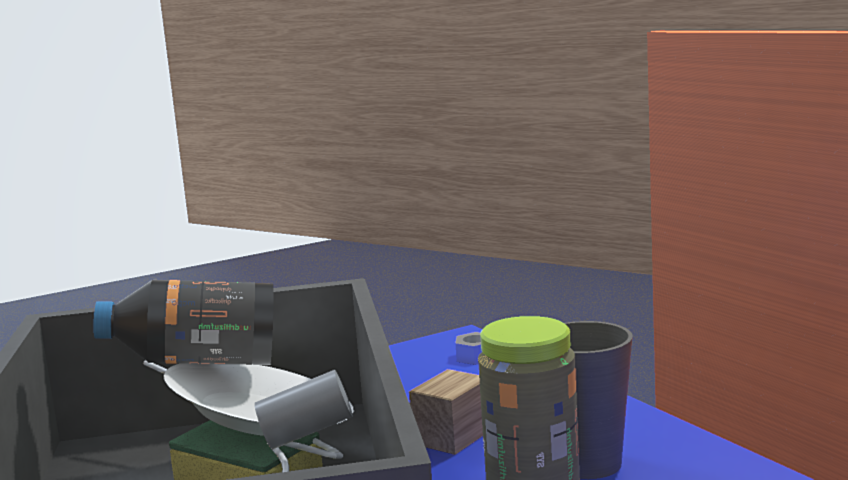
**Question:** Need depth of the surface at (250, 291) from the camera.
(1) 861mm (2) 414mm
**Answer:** (1)

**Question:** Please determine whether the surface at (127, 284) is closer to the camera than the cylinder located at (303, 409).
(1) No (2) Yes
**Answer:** (1)

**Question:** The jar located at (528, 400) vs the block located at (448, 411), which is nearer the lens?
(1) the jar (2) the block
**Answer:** (1)

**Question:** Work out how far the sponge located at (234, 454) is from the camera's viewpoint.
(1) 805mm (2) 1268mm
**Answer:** (1)

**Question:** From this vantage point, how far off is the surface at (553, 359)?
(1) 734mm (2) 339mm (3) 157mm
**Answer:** (1)

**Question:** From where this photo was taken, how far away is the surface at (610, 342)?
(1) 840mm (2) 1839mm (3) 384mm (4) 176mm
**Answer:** (1)

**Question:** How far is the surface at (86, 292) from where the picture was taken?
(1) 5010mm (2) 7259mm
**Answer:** (1)

